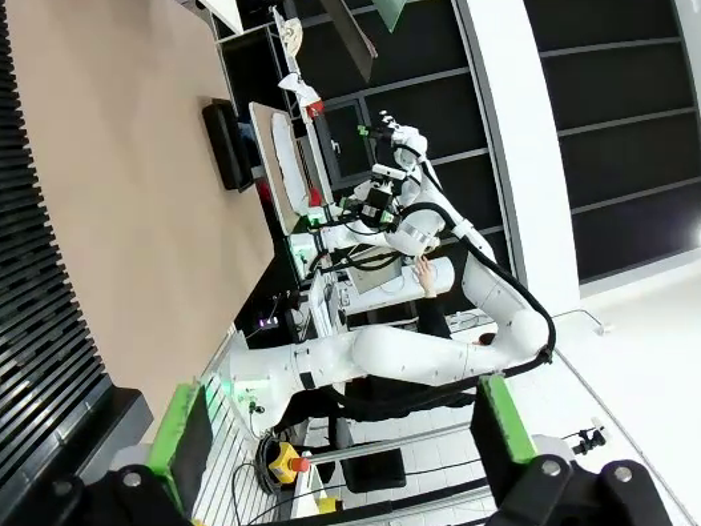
By how much does the camera's distance to pixel (399, 59) exceed its distance to pixel (600, 410)?
(1) 1.8 ft
(2) 4.0 ft
-> 2
Please verify whether the lens is less than 3.3 ft from pixel (287, 225).
(1) No
(2) Yes
-> 1
Give me the depth of pixel (120, 330).
(1) 6.3 ft
(2) 1.4 ft
(3) 3.0 ft
(4) 13.3 ft
-> 2
For pixel (591, 52) and pixel (166, 301), how much farther from the camera is the first?
(1) 12.9 ft
(2) 3.6 ft
(3) 6.8 ft
(4) 1.9 ft
-> 1
I need the actual distance from pixel (287, 225) to pixel (318, 318), not the on-screen one.
(1) 1.1 ft
(2) 1.6 ft
-> 2
Estimate the distance from the camera to pixel (318, 318).
(1) 7.5 ft
(2) 4.8 ft
(3) 3.1 ft
-> 1
What's the length of the vector from pixel (399, 59) to pixel (166, 301)?
(1) 15.5 ft
(2) 7.8 ft
-> 1
